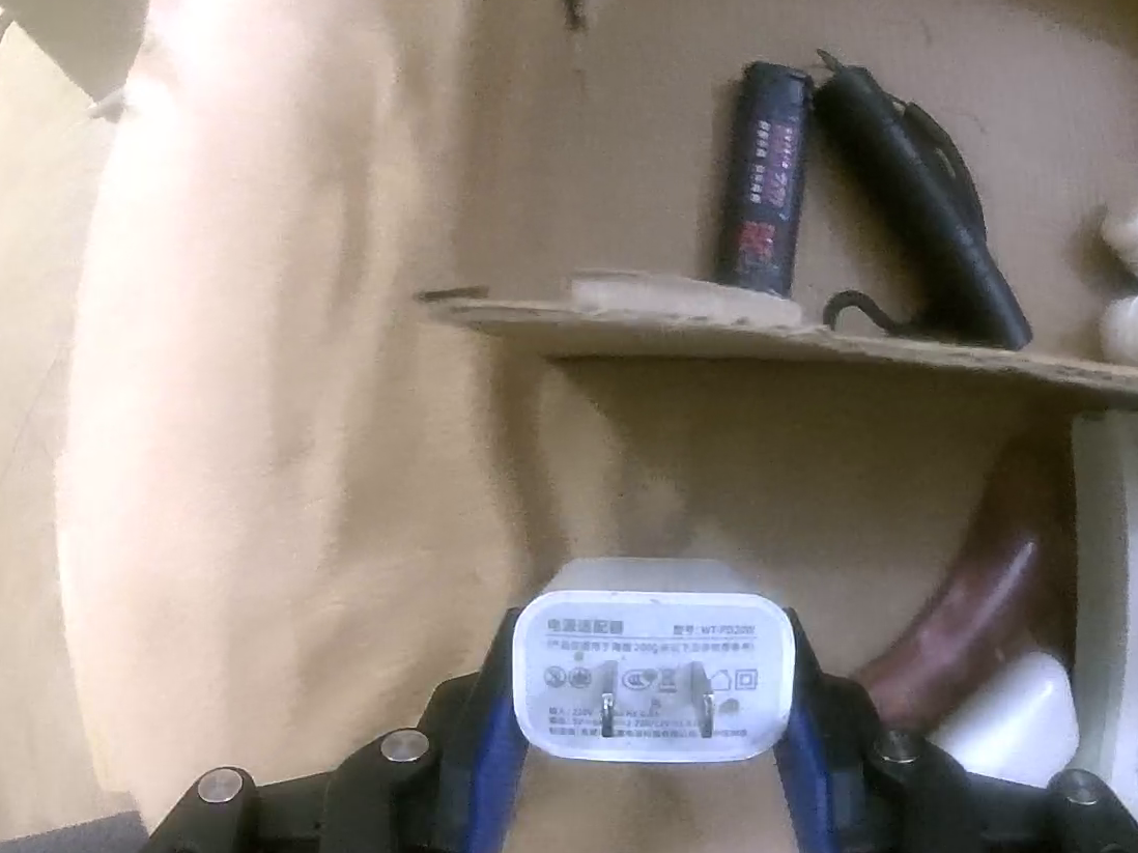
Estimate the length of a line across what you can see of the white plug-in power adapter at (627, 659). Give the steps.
True size ≈ 4.0 cm
Endpoints: (512, 657), (793, 664)
Size in pixels = √((793 - 512)² + (664 - 657)²) = 281 px
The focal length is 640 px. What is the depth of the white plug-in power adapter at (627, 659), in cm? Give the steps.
Depth = focal length · true size / size in pixels = 640 · 4.0 / 281 = 9.1 cm
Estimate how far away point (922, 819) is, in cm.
6.2
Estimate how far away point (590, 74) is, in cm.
14.9
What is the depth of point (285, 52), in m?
0.16
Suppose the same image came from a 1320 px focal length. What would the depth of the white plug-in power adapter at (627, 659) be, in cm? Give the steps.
Depth = focal length · true size / size in pixels = 1320 · 4.0 / 281 = 18.8 cm
